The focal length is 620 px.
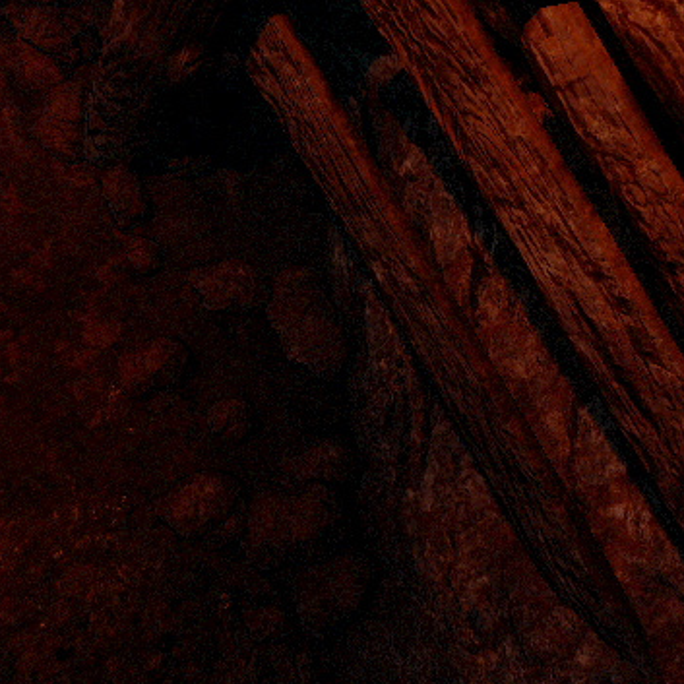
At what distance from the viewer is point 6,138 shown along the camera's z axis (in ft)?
7.46

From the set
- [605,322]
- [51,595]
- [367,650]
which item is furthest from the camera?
[367,650]

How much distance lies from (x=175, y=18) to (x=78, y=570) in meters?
1.81

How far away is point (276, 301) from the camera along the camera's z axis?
266cm

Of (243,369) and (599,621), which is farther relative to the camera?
(243,369)

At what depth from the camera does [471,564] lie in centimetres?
229

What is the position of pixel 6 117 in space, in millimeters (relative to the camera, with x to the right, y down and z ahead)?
(-1345, -903, 2305)

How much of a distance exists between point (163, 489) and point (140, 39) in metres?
1.54

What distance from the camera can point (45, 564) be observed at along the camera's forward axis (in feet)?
6.85

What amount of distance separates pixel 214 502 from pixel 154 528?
0.77ft

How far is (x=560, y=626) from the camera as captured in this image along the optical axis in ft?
6.84

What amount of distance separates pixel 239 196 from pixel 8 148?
966mm

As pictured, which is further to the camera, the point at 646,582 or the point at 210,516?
the point at 210,516

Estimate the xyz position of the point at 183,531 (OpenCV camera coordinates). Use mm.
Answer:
(-564, 646, 2241)

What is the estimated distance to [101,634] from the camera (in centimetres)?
215

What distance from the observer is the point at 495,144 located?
146 centimetres

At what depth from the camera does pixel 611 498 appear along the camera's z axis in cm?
197

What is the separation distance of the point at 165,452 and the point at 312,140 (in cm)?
128

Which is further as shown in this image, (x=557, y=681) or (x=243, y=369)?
(x=243, y=369)

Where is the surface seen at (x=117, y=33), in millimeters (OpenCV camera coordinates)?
(-704, -965, 1787)

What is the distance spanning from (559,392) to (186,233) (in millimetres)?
1587

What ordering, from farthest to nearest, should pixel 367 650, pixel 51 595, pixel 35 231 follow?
pixel 367 650, pixel 35 231, pixel 51 595

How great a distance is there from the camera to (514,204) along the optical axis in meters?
1.51
